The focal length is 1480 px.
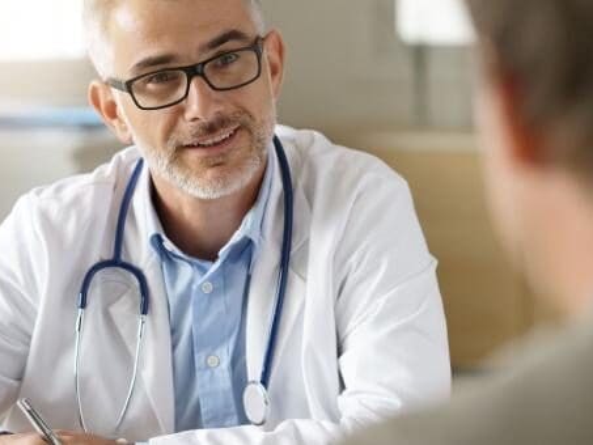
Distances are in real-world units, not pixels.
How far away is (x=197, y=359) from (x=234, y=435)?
19cm

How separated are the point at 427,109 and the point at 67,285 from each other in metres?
2.67

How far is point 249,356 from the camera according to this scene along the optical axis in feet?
6.36

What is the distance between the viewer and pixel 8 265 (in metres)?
2.04

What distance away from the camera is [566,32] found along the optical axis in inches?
23.9

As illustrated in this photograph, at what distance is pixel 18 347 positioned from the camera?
80.4 inches

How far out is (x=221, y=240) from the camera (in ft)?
6.74

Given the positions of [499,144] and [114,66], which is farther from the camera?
[114,66]

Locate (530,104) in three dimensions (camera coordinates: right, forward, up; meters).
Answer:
(0.10, 0.65, 0.05)

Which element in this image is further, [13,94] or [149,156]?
[13,94]

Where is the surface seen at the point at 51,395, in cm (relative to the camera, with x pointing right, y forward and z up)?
(-33, 202, -23)

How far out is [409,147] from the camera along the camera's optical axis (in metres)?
4.11

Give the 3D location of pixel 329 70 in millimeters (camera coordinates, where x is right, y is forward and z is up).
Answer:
(102, 4621, 475)

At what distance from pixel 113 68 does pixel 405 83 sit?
2.63m

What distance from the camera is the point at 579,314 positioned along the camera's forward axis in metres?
0.70

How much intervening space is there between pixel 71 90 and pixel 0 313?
80.7 inches

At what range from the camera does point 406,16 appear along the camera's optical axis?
15.1ft

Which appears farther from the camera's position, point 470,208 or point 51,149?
point 470,208

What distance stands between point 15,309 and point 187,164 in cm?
31

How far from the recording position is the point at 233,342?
195 cm

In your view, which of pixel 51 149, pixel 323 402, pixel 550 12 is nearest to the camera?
pixel 550 12

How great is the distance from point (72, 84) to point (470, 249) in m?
1.17

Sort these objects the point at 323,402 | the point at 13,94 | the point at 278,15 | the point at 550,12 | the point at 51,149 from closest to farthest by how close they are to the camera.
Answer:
1. the point at 550,12
2. the point at 323,402
3. the point at 51,149
4. the point at 13,94
5. the point at 278,15
